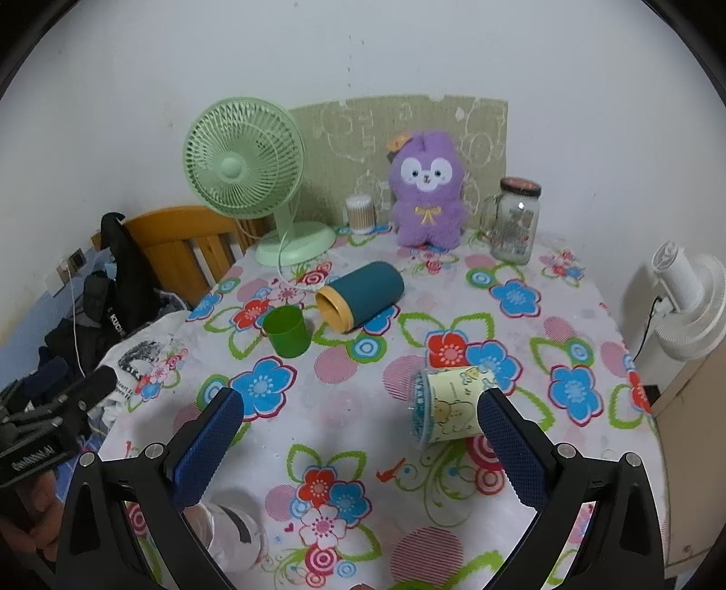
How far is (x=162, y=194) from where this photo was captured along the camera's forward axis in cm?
64.0

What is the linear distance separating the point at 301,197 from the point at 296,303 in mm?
307

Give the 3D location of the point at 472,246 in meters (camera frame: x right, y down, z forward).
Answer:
(0.210, -0.123, 0.493)

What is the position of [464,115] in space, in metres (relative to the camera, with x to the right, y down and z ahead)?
(0.194, -0.367, 0.405)

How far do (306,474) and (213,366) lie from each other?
202 millimetres

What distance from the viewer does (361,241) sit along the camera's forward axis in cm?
54.9

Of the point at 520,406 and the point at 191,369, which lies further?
the point at 191,369

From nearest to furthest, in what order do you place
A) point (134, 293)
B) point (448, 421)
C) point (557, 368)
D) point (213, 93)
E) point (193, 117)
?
1. point (448, 421)
2. point (557, 368)
3. point (213, 93)
4. point (193, 117)
5. point (134, 293)

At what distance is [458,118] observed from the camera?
1.353 ft

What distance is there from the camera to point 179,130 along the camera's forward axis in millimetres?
497

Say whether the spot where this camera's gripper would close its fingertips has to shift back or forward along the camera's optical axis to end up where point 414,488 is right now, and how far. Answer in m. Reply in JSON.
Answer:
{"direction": "forward", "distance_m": 0.074}

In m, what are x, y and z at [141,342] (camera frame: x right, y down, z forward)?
(-0.539, 0.078, 0.528)

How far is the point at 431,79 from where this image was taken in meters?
0.372

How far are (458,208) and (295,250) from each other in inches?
12.31

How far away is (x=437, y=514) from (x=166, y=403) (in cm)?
34.7

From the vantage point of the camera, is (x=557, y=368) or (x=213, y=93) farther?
(x=213, y=93)

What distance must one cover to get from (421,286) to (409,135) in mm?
289

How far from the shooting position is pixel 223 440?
86 millimetres

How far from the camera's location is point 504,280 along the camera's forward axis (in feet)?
1.328

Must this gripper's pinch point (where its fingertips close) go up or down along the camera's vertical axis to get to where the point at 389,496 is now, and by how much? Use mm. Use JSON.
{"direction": "down", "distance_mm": 123}

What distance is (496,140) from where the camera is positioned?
42.0cm

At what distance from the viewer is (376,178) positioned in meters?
0.534

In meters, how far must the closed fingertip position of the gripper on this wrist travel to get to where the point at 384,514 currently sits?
0.148

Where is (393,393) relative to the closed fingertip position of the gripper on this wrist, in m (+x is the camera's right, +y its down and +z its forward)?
(0.032, 0.050, 0.154)

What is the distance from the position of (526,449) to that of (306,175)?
0.621 m

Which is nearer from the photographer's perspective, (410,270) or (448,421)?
(448,421)

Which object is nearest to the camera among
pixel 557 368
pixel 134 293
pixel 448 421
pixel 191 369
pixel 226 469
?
pixel 448 421
